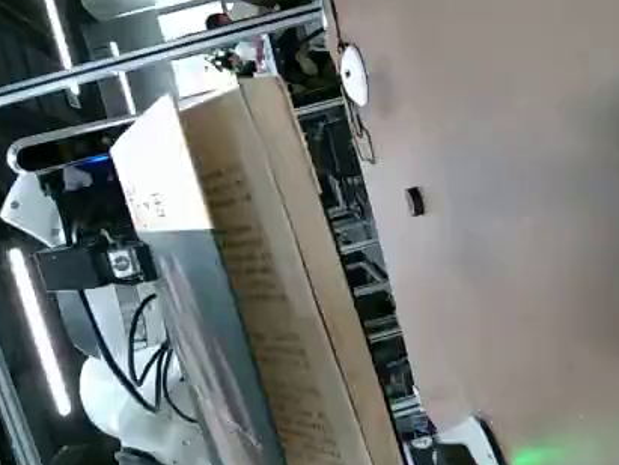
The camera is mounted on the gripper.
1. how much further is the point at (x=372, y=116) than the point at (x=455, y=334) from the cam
around 22.6 centimetres
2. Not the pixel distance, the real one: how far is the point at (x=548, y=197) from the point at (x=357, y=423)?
around 44.5 centimetres
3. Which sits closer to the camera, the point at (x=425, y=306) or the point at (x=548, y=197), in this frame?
the point at (x=548, y=197)
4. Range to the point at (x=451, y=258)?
around 101.2 centimetres
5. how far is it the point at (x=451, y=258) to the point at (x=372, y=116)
around 45.7 centimetres
